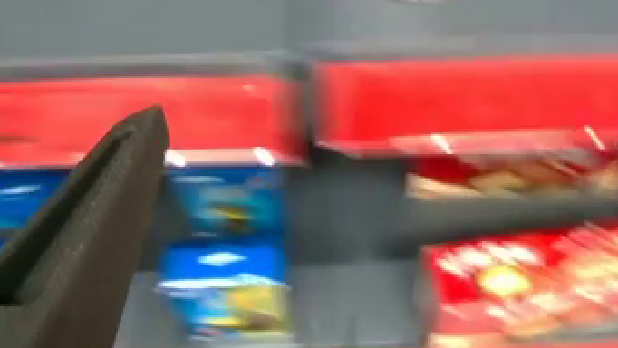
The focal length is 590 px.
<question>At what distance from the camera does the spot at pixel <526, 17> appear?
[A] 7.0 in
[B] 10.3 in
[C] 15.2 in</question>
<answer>[B] 10.3 in</answer>
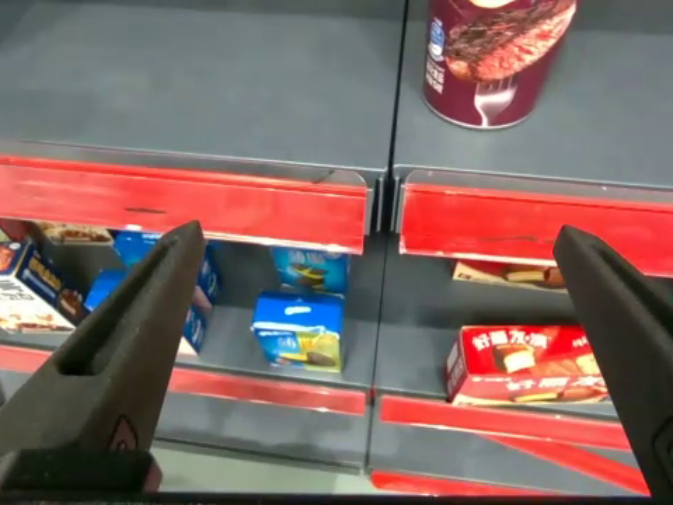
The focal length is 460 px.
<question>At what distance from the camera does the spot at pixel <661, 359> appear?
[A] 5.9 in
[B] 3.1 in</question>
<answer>[B] 3.1 in</answer>
